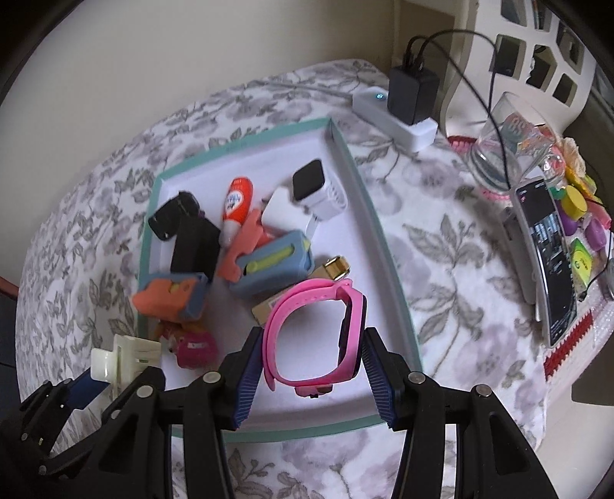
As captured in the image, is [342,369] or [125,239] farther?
[125,239]

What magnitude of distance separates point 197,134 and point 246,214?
0.723ft

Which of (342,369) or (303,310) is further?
(303,310)

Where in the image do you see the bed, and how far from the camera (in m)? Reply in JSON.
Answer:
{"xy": [441, 250], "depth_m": 0.193}

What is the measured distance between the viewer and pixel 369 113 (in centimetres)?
24.9

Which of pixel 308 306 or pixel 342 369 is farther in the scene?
pixel 308 306

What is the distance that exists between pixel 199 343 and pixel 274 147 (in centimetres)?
22.8

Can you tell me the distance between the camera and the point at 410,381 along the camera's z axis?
0.07m

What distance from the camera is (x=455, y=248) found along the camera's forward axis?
0.19 meters

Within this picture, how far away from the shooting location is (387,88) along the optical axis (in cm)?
29.1

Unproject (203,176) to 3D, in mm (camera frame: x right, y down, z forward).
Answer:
(-136, -118, 259)

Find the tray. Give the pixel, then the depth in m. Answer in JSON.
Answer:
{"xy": [377, 230], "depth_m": 0.184}

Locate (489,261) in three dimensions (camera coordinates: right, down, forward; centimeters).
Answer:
(17.4, -0.8, 18.2)

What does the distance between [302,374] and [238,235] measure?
12.7cm

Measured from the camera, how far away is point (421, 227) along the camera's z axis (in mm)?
203

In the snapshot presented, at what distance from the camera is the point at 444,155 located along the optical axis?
0.23m

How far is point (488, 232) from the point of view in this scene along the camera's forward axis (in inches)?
7.54

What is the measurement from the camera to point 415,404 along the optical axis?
66mm

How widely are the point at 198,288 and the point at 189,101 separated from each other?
17.99 inches
